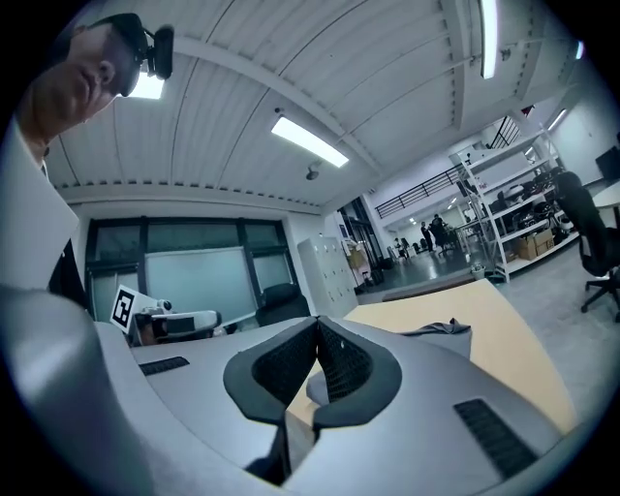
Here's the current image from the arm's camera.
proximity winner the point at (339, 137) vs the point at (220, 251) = point at (339, 137)
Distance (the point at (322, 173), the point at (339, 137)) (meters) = 0.90
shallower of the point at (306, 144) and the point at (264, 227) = point at (306, 144)
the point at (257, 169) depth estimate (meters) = 1.96
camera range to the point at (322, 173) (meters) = 2.58
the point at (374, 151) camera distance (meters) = 2.28
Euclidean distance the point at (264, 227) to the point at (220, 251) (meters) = 1.14
